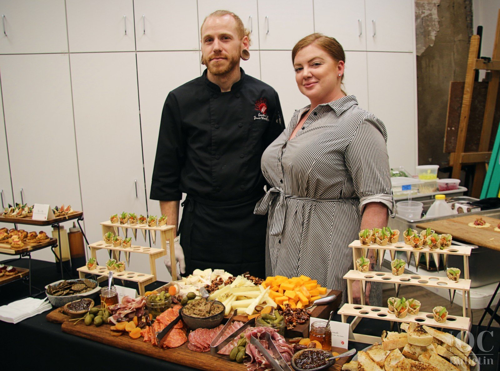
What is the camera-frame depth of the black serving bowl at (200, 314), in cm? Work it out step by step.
Edge pixels: (180, 312), (224, 312)
Physical size parallel to the image plane: about 15.0 cm
Size in the image = 224 - 180 = 44 px
Focal length: about 390 px
Depth = focal length * physical size / size in the image = 390 * 15.0 / 44 = 133.0 cm
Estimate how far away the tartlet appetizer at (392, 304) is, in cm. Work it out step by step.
Edge pixels: (396, 297), (390, 312)
Physical size parallel to the image plane: about 5.0 cm
Size in the image = sqrt((396 - 390)^2 + (312 - 297)^2) = 16 px
Depth = focal length * physical size / size in the image = 390 * 5.0 / 16 = 121.9 cm
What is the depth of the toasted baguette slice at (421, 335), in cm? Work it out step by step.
Edge pixels: (407, 336), (433, 336)
Physical size parallel to the image plane: about 6.6 cm
Size in the image = 433 - 407 = 26 px
Depth = focal length * physical size / size in the image = 390 * 6.6 / 26 = 99.0 cm
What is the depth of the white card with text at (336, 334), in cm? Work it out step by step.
Edge pixels: (309, 329), (348, 336)
Physical size parallel to the image plane: about 12.2 cm
Size in the image = sqrt((348 - 309)^2 + (336 - 329)^2) = 40 px
Depth = focal length * physical size / size in the image = 390 * 12.2 / 40 = 119.0 cm
